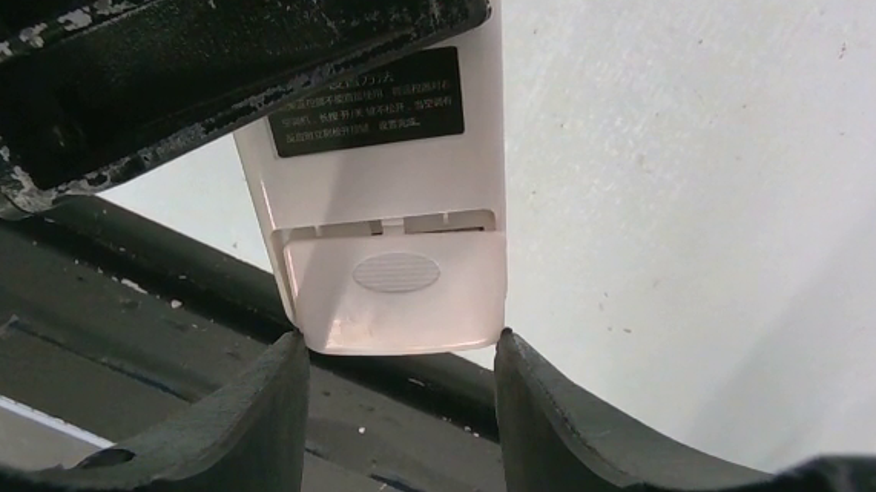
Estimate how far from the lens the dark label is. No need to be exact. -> 0.11 meters
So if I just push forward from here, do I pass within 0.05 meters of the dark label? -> No
